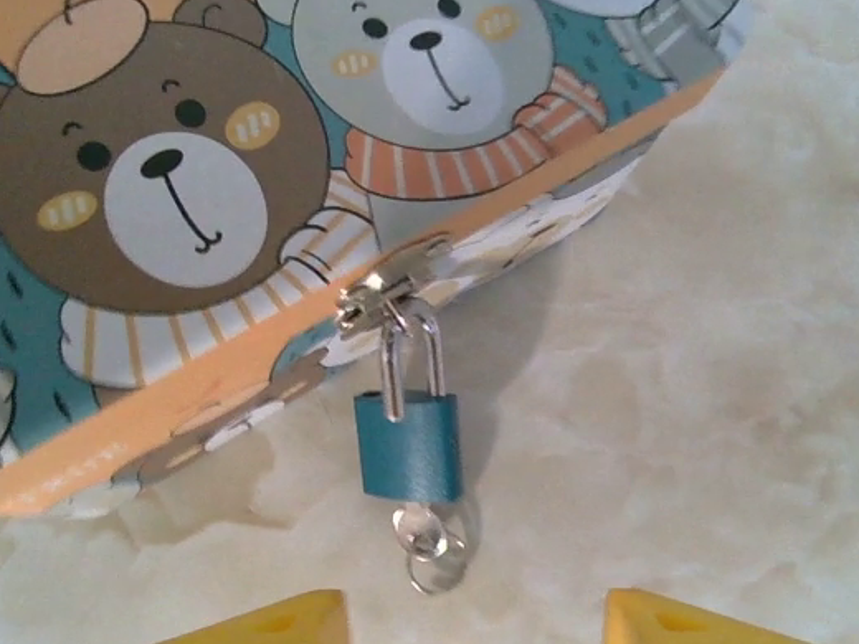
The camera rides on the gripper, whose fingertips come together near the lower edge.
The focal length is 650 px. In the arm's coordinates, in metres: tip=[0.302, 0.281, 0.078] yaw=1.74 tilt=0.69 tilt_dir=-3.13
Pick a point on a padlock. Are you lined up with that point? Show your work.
Padlock: pixel (408, 426)
Going straight down, the gripper lands at: (437, 583)
Offset right in the image ≈ -0.008 m
Offset up in the image ≈ 0.035 m
Image right, in the arm's axes = (cos(yaw), sin(yaw)) = (cos(1.74), sin(1.74)) = (-0.168, 0.986)
Image up, in the arm's axes = (-sin(yaw), cos(yaw)) = (-0.986, -0.168)
Move = offset right · image right + offset up · image up = -0.008 · (-0.168, 0.986) + 0.035 · (-0.986, -0.168) = (-0.033, -0.014) m
New position = tip + move = (0.302, 0.281) + (-0.033, -0.014) = (0.269, 0.267) m
Length of the move = √((-0.033)² + (-0.014)²) = 0.036 m
Lined up (within 0.02 m)? 0.036 ≥ 0.02, so no
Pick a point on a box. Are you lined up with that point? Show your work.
Box: pixel (184, 156)
Going straight down, the gripper lands at: (437, 583)
Offset right in the image ≈ -0.045 m
Offset up in the image ≈ 0.068 m
Image right, in the arm's axes = (cos(yaw), sin(yaw)) = (cos(1.74), sin(1.74)) = (-0.168, 0.986)
Image up, in the arm's axes = (-sin(yaw), cos(yaw)) = (-0.986, -0.168)
Move = offset right · image right + offset up · image up = -0.045 · (-0.168, 0.986) + 0.068 · (-0.986, -0.168) = (-0.059, -0.056) m
New position = tip + move = (0.302, 0.281) + (-0.059, -0.056) = (0.243, 0.225) m
Length of the move = √((-0.059)² + (-0.056)²) = 0.081 m
Lined up (within 0.02 m)? 0.081 ≥ 0.02, so no
